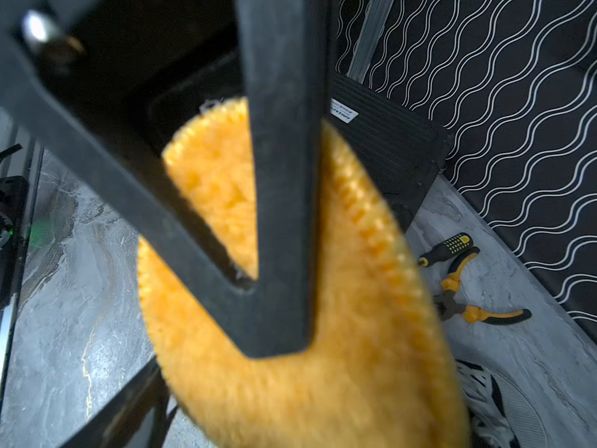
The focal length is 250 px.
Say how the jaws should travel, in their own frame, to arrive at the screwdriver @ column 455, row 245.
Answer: 27.9 cm to the right, 12.2 cm down, 27.5 cm forward
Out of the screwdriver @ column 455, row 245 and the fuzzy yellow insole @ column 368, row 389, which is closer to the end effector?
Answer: the fuzzy yellow insole
